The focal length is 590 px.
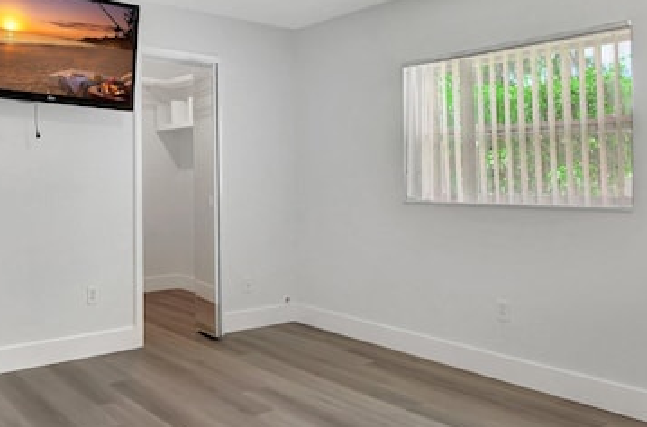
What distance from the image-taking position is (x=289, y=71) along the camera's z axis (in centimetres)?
534

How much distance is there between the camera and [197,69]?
4.89 metres

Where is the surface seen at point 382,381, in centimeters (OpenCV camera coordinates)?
(36, 104, 384)

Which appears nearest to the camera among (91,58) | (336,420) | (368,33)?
(336,420)

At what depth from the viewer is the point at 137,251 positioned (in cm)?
436

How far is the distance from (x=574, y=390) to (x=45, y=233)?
3421 millimetres

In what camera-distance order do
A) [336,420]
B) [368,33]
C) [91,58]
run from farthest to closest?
[368,33] > [91,58] > [336,420]

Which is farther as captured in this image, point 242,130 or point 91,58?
point 242,130

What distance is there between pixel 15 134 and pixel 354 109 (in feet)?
8.40

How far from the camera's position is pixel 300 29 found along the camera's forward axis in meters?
5.30

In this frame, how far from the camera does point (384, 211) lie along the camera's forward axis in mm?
4646

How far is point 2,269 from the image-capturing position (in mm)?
3702

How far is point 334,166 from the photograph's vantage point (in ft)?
16.6

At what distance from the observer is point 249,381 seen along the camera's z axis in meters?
3.76

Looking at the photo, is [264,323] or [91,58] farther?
[264,323]

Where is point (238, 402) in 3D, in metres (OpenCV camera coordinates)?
(-0.49, 1.06, 3.39)

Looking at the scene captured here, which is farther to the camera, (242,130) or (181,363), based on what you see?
(242,130)

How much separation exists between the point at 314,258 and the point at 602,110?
8.63 ft

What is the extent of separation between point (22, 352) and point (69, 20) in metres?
2.22

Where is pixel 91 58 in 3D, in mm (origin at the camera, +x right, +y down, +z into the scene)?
(-1595, -1063, 3885)

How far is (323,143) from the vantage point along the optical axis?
16.8ft

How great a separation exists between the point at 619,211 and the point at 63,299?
3.49m

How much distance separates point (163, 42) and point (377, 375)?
287 centimetres
